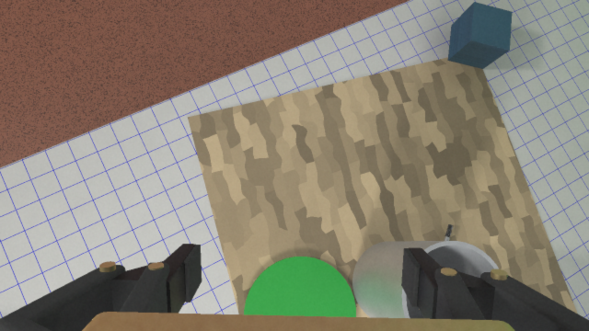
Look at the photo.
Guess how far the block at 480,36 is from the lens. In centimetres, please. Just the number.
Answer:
38.3
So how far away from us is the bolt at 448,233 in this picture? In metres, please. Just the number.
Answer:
0.377
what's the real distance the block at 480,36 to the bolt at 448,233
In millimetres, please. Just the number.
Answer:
196
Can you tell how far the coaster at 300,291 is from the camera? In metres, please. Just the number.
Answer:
0.350
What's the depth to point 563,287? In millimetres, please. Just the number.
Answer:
392
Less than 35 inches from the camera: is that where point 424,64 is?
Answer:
yes
